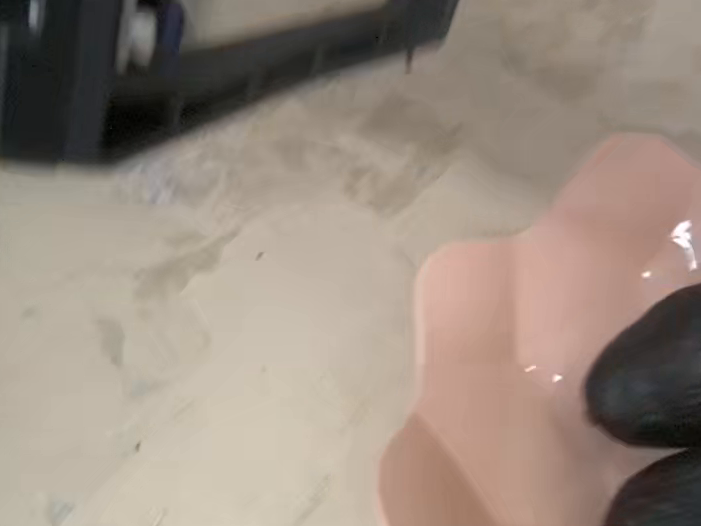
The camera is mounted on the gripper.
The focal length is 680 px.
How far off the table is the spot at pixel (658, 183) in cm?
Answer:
5.4
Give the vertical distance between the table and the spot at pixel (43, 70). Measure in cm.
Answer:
25.1
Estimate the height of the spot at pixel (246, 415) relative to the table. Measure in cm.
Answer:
0.0
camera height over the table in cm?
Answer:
29.8
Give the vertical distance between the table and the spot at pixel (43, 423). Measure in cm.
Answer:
0.0
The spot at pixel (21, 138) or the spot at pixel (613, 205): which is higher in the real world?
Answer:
spot at pixel (21, 138)
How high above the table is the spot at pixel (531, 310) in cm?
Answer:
3.5
